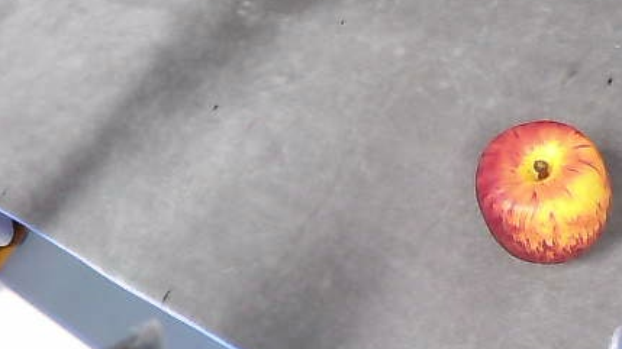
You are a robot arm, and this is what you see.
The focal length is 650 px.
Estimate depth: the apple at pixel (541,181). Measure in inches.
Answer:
About 13.0 in.
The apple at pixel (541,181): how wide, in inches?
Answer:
About 2.6 in.
